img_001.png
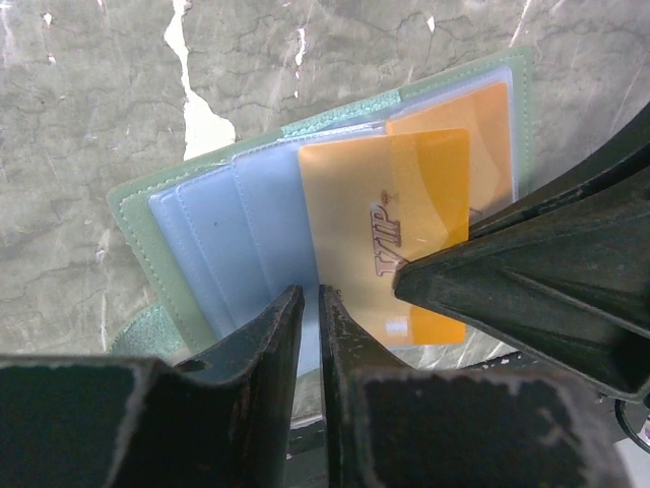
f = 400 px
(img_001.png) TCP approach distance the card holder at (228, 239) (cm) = 0.9
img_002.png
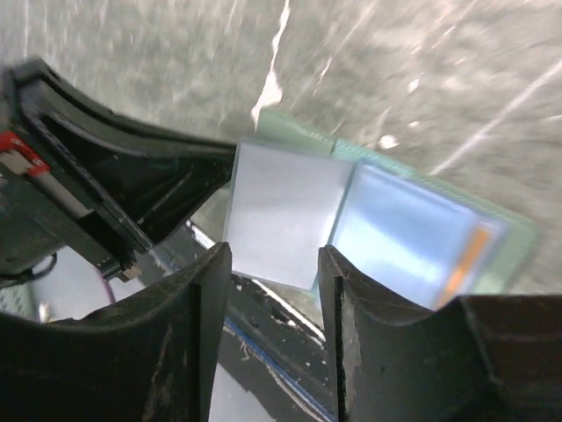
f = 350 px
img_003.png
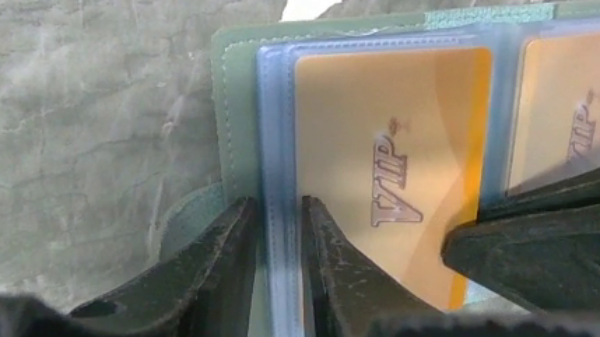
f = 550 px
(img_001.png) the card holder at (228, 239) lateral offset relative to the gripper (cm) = 3.4 left
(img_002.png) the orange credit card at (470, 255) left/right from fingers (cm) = 9.0 right
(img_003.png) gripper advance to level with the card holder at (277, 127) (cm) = 1.5
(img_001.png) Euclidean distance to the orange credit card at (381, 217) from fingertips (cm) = 3.6
